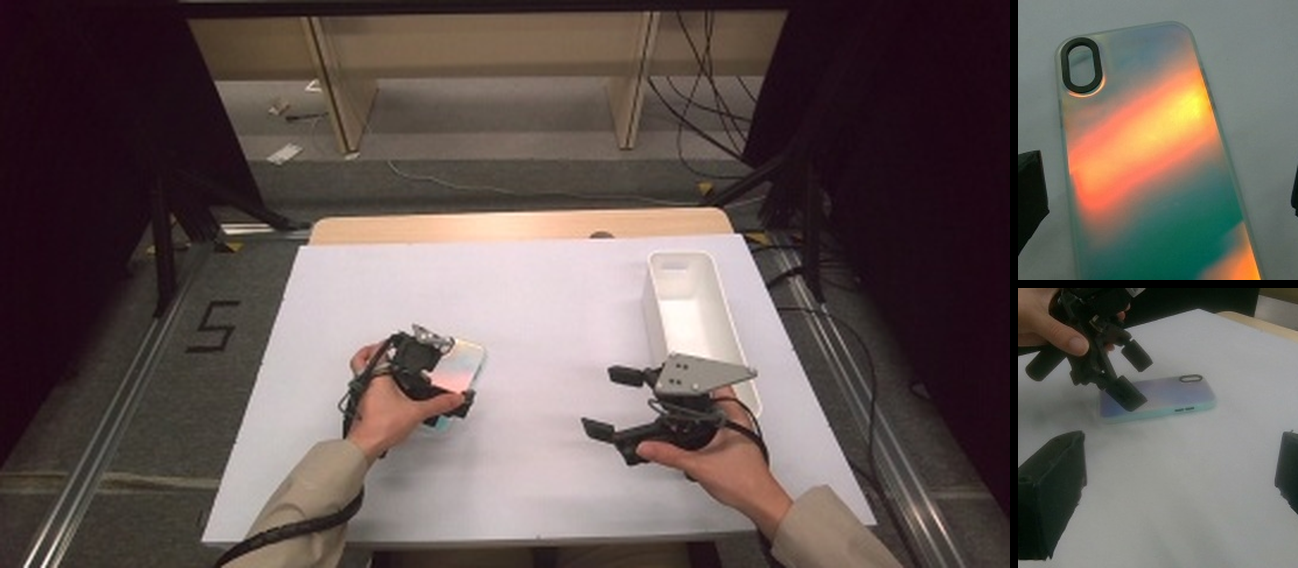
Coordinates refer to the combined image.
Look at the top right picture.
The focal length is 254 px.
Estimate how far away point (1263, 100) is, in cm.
14.0
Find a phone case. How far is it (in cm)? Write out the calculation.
Location: (1152, 163)
Opposite edges: (1065, 165), (1227, 149)
Size in pixels = sqrt((1227 - 1065)**2 + (165 - 149)**2) = 163 px
True size ~ 8.1 cm
Depth = focal length * true size / size in pixels = 254 * 8.1 / 163 = 12.6 cm
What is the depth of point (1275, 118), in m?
0.136
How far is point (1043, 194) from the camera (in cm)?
8.5
